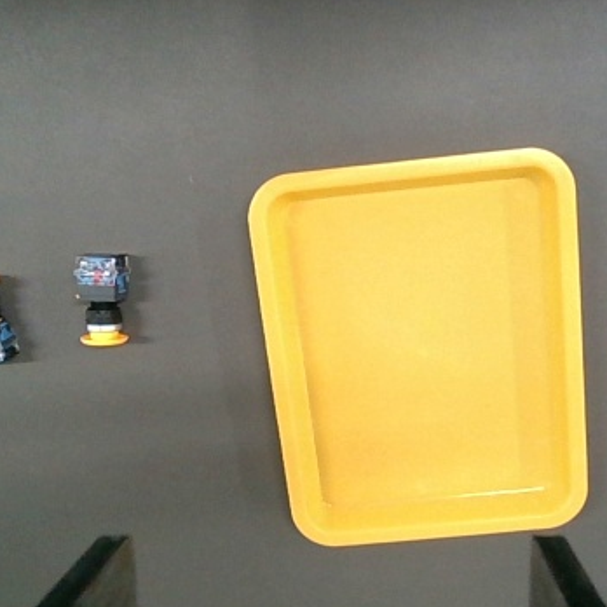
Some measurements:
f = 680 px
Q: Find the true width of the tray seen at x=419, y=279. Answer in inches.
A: 10.4 inches
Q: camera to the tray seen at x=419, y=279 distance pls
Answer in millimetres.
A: 584 millimetres
